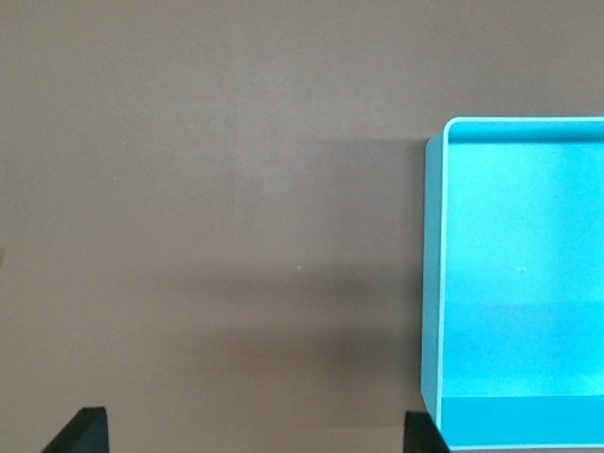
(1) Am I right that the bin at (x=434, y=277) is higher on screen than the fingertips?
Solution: yes
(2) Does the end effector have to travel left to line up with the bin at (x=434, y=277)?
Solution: no
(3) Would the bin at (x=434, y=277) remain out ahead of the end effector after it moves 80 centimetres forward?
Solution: no
